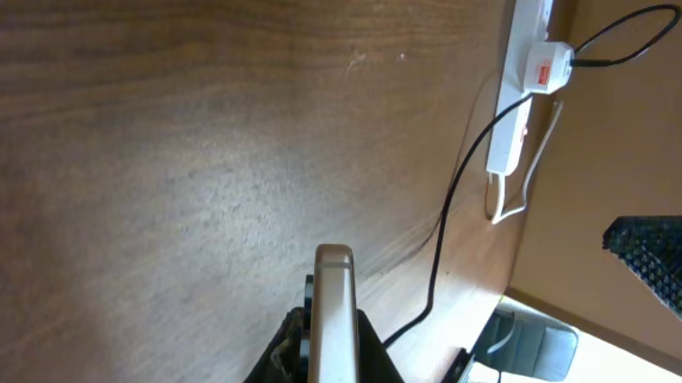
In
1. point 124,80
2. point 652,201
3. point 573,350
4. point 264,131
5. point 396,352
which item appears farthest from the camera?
point 573,350

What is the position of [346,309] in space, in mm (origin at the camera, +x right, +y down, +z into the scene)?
(1, 20, 66)

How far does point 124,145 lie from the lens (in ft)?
0.392

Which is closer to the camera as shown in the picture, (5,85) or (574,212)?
(5,85)

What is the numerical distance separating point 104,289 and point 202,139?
6.1 cm

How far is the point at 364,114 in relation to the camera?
224 mm

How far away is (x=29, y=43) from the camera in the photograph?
0.309ft

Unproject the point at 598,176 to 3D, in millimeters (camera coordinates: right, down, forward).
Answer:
(497, -29, 752)

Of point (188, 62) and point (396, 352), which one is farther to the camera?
point (396, 352)

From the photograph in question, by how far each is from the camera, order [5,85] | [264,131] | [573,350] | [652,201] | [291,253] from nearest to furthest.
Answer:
[5,85], [264,131], [291,253], [652,201], [573,350]

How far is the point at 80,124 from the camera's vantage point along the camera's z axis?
10.8cm

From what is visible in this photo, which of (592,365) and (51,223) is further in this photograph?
(592,365)

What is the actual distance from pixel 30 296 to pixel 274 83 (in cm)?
11.1

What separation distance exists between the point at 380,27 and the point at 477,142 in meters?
0.213

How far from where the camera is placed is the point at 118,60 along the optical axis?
0.112m

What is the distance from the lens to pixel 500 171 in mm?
458

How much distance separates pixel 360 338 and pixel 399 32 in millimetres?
201

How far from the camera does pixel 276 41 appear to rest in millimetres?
158

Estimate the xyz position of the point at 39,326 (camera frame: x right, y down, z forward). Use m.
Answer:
(-0.090, 0.040, 0.113)

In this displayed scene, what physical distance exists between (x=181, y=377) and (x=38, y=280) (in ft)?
0.255

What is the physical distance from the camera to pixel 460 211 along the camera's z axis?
1.392 feet

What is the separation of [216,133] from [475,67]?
0.278 metres

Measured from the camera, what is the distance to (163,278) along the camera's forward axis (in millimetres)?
143
